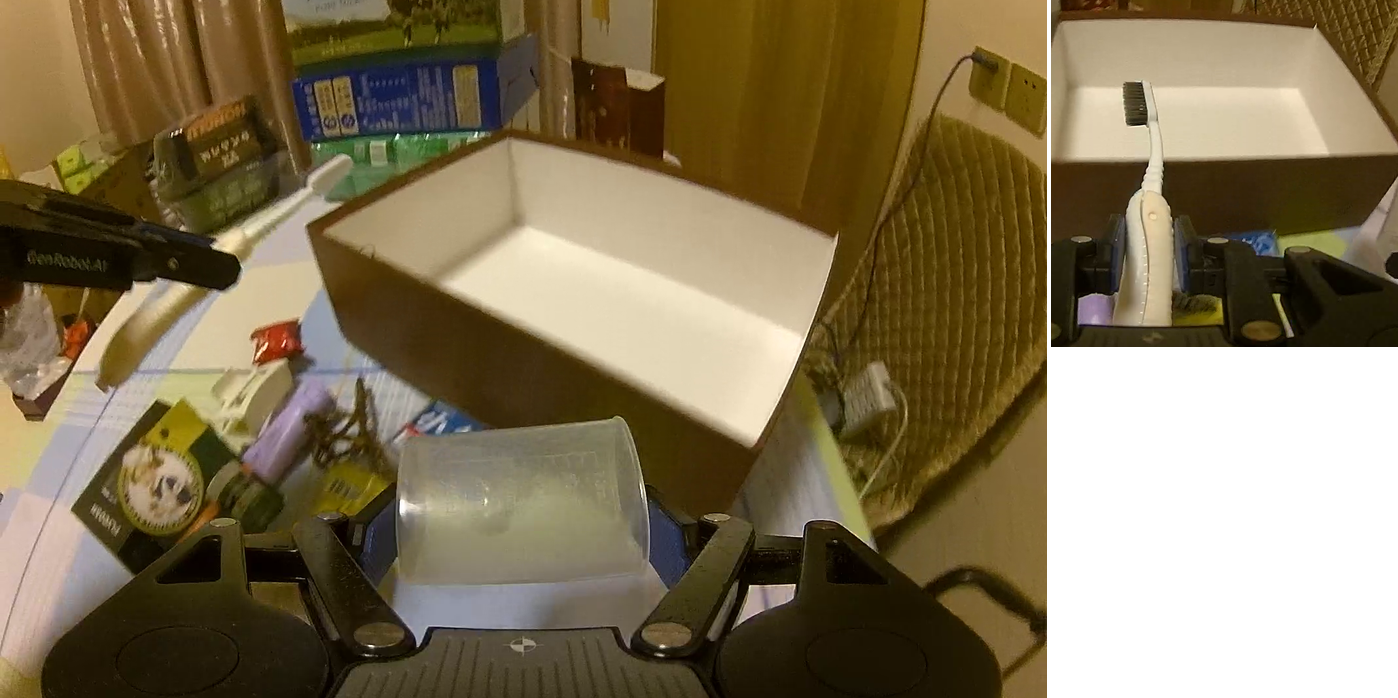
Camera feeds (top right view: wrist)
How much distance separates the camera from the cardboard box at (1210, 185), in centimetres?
29.0 centimetres
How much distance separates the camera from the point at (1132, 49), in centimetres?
44.6 centimetres
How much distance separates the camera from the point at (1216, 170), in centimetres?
27.7 centimetres
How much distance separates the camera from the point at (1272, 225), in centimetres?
35.7 centimetres
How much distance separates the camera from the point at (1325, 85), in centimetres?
46.7 centimetres
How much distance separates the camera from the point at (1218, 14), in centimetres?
43.9 centimetres
